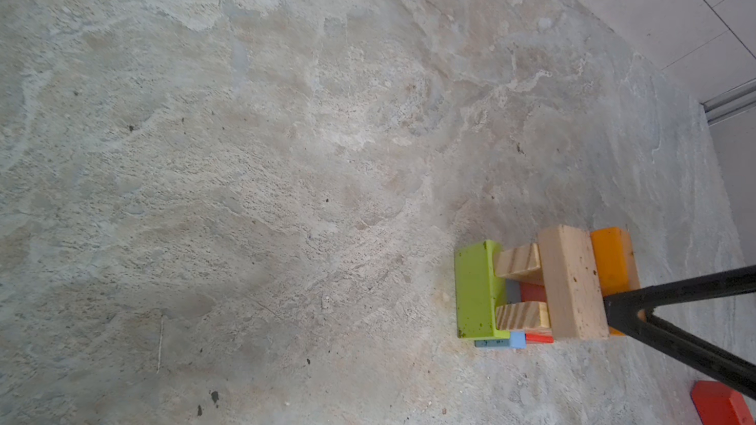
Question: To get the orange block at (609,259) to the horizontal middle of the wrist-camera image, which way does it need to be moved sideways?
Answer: left

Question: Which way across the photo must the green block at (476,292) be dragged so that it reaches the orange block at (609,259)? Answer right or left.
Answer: right

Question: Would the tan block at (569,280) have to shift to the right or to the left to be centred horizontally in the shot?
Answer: left

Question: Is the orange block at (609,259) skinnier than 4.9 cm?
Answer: yes

